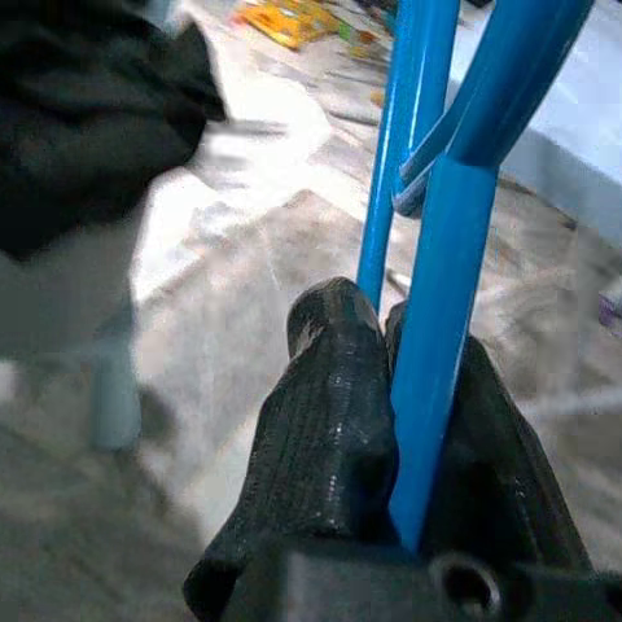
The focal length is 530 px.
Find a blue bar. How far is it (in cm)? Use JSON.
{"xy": [460, 195], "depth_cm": 6.2}
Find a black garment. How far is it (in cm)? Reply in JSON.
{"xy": [53, 106], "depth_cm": 36.3}
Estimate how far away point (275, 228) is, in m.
1.267
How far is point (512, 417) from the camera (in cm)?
6.9
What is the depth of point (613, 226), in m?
0.356
